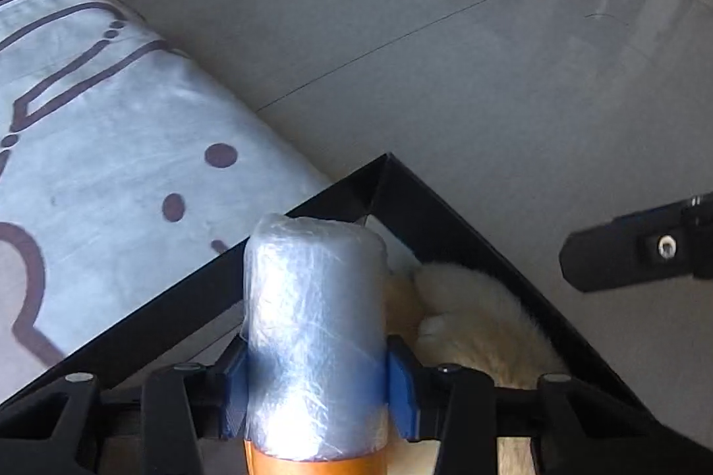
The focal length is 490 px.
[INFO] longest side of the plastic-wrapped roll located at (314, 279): 65 mm
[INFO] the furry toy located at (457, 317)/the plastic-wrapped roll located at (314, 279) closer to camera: the plastic-wrapped roll
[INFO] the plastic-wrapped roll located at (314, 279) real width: 37 mm
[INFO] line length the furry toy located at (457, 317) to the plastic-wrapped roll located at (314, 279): 80 mm
